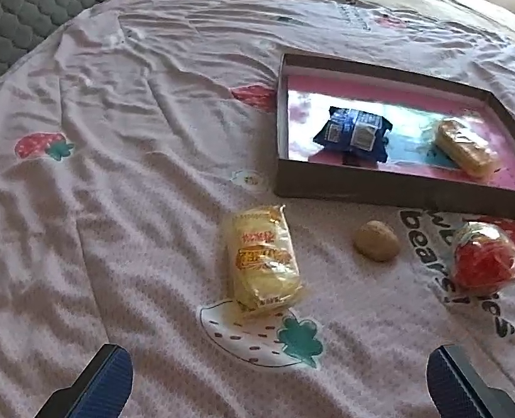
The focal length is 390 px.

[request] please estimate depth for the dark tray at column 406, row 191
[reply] About 328 mm.
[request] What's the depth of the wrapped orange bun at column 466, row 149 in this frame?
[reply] About 360 mm.
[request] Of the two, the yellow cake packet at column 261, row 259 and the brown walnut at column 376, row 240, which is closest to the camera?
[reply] The yellow cake packet.
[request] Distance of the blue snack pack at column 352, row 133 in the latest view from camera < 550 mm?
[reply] Yes.
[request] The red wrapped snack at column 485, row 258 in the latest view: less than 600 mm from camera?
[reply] Yes.
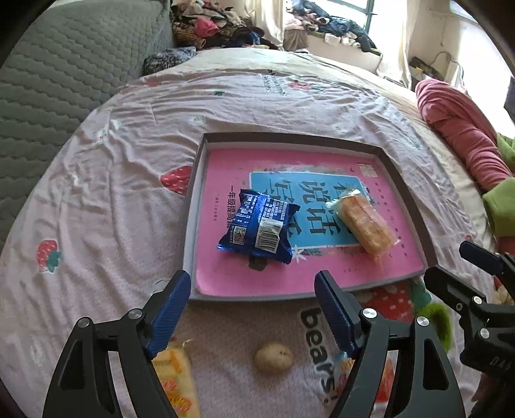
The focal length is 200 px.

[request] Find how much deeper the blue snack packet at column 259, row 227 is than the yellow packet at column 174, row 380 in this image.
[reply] About 79 mm.
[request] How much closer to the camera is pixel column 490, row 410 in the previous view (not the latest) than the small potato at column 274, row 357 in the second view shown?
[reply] 68 mm.
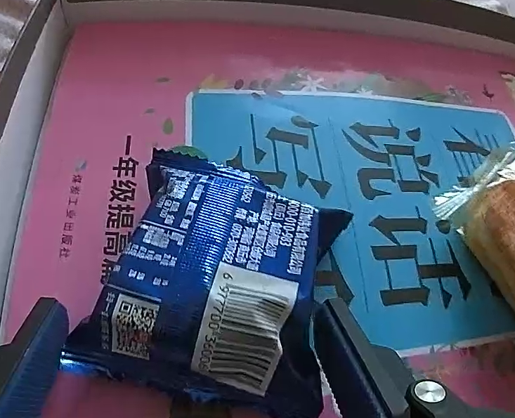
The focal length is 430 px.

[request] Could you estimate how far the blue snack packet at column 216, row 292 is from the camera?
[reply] About 110 mm.
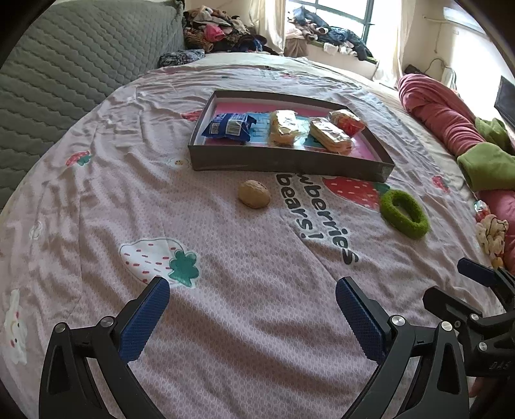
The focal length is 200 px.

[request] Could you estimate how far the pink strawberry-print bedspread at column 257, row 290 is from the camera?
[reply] About 155 mm.
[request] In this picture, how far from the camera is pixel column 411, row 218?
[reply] About 218 mm.
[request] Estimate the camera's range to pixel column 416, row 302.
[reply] About 141 mm.
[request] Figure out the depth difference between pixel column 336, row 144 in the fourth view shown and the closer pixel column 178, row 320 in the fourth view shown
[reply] About 141 mm.
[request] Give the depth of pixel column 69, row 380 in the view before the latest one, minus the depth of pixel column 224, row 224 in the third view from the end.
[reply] -106 mm.
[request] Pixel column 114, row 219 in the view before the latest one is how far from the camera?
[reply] About 145 mm.
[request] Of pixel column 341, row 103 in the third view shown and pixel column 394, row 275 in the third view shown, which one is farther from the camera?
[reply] Pixel column 341, row 103 in the third view shown.
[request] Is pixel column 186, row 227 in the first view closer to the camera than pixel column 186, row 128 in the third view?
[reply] No.
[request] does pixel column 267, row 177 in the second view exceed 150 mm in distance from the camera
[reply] Yes.
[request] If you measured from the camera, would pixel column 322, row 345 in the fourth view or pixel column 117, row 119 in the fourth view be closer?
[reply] Pixel column 322, row 345 in the fourth view.
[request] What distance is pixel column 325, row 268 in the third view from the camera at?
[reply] About 148 mm.
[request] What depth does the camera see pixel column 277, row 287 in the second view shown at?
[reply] About 188 mm.
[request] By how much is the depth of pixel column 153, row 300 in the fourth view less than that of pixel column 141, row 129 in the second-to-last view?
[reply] 79 mm.
